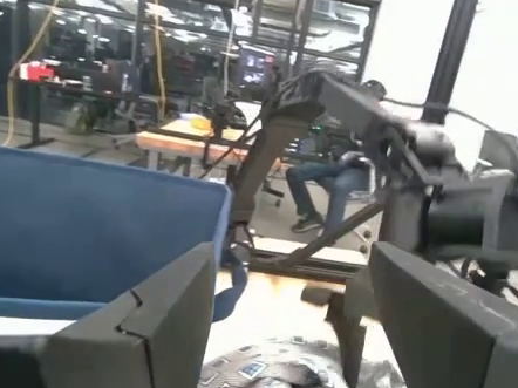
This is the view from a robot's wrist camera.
finger-to-bin @ (28, 231) gap:
44.9 centimetres
